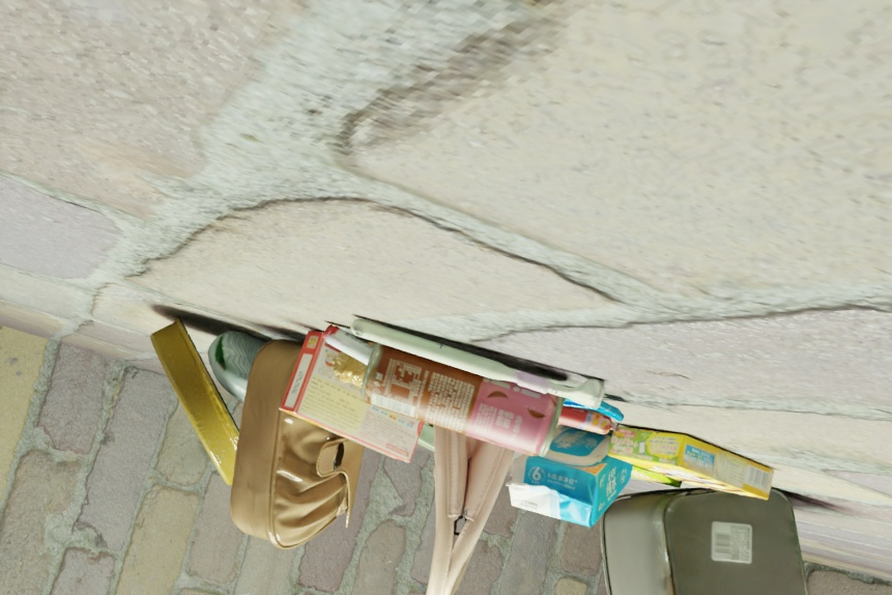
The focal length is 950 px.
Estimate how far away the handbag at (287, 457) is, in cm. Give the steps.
Opposite edges: (301, 345), (273, 544)
Physical size across the view ≈ 20.2 cm
Apparent size = √((301 − 273)² + (544 − 345)²) = 201 px
Distance = focal length × physical size ÷ apparent size = 950 × 20.2 ÷ 201 = 95.5 cm
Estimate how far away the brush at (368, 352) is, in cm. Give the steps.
Opposite edges: (327, 341), (621, 420)
Physical size across the view ≈ 25.3 cm
Apparent size = √((621 − 327)² + (420 − 341)²) = 304 px
Distance = focal length × physical size ÷ apparent size = 950 × 25.3 ÷ 304 = 79.1 cm
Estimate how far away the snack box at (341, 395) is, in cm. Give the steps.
Opposite edges: (294, 368), (422, 424)
Physical size across the view ≈ 13.0 cm
Apparent size = √((422 − 294)² + (424 − 368)²) = 140 px
Distance = focal length × physical size ÷ apparent size = 950 × 13.0 ÷ 140 = 88.2 cm
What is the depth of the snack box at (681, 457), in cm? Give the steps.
Opposite edges: (609, 447), (773, 475)
Physical size across the view ≈ 15.7 cm
Apparent size = √((773 − 609)² + (475 − 447)²) = 166 px
Distance = focal length × physical size ÷ apparent size = 950 × 15.7 ÷ 166 = 89.8 cm
